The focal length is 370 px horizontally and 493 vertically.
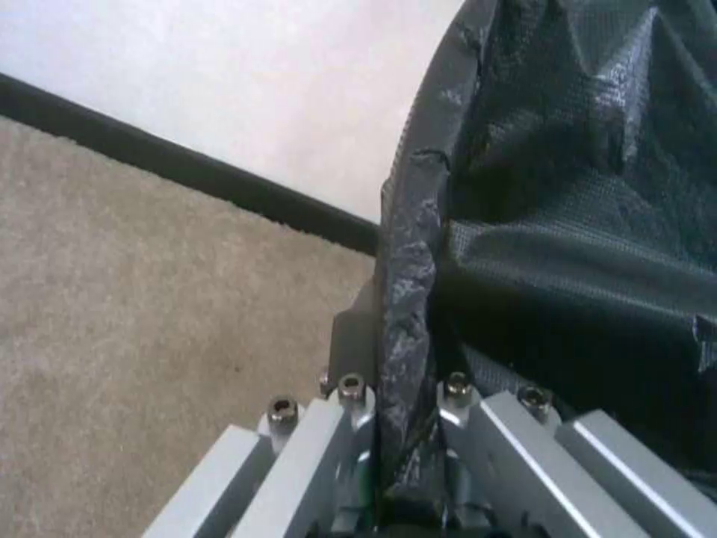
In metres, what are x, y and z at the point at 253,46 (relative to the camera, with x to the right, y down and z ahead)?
(-0.121, -0.198, 0.427)

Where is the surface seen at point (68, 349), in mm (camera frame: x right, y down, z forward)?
(-326, 66, 409)

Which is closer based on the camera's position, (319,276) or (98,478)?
(98,478)

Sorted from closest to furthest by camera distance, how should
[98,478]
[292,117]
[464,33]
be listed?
[464,33]
[98,478]
[292,117]

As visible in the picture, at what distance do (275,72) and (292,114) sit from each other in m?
0.048

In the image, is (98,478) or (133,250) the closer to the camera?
(98,478)

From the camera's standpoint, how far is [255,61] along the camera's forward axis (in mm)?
439

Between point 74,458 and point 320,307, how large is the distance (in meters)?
0.315

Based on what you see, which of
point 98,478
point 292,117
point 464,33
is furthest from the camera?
point 292,117

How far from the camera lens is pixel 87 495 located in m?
0.359

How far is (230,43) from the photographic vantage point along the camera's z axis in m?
0.426

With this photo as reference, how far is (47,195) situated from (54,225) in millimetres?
40

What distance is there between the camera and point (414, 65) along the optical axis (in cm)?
42.7

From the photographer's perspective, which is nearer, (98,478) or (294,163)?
(98,478)

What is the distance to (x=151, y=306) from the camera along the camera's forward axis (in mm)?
464

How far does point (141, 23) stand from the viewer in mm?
419

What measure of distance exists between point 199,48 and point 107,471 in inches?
14.39

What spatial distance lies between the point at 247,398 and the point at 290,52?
32.0cm

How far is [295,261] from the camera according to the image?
575mm

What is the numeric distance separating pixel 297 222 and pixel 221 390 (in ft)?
0.768

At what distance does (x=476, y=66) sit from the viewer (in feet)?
0.404

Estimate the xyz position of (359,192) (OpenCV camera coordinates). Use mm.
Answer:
(5, -91, 559)

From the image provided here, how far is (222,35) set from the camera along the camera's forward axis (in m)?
0.422
